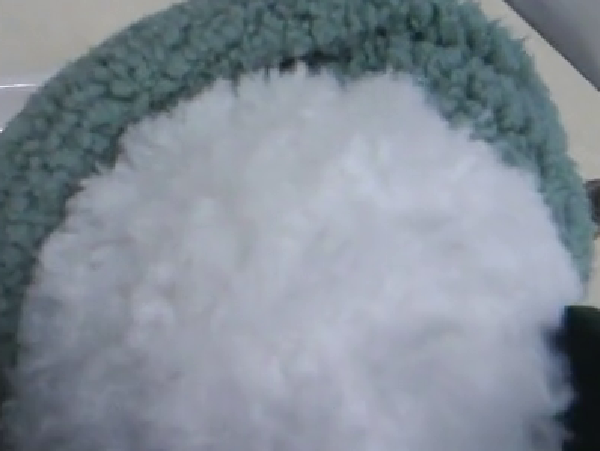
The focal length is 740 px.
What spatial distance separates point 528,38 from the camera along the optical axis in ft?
1.238

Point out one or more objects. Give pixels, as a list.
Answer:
- scarf [258, 18]

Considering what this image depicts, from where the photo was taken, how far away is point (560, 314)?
11.3 centimetres

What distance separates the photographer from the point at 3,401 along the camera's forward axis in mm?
105

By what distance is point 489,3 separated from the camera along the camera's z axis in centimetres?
37.4

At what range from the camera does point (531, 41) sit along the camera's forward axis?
37.7 cm
